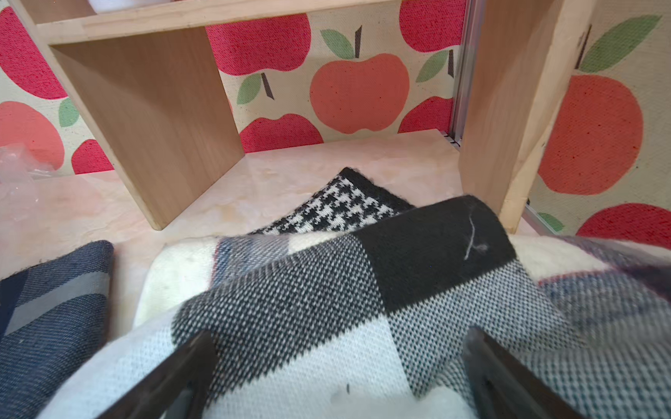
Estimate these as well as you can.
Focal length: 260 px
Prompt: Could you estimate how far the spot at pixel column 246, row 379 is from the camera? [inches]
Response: around 3.6 inches

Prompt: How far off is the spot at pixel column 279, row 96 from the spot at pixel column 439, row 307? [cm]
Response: around 46.3 centimetres

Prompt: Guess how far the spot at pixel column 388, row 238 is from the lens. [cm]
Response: around 12.5 centimetres

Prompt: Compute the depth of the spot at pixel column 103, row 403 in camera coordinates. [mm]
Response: around 86 millimetres

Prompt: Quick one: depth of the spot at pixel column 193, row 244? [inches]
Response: around 5.8 inches

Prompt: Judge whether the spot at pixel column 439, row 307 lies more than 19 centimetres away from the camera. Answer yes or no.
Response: no

